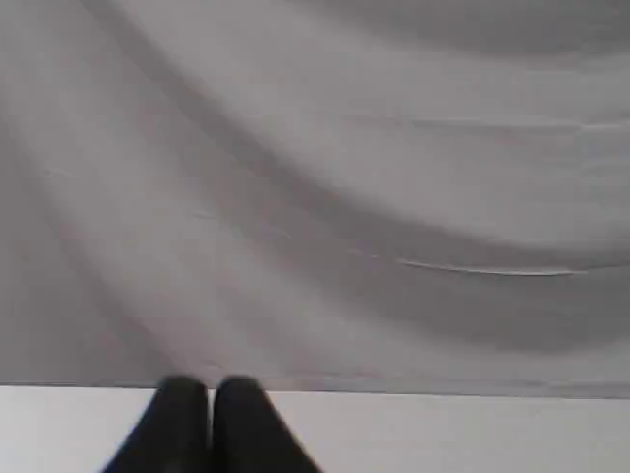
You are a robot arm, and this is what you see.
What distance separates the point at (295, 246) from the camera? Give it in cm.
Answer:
152.4 centimeters.
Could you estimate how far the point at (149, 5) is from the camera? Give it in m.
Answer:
1.372 meters.
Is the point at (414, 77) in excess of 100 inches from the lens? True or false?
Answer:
False.
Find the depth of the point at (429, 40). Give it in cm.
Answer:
147.2 centimeters.
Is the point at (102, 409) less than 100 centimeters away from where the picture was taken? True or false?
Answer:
True.
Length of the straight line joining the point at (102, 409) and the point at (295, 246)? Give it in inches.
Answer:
35.1 inches.
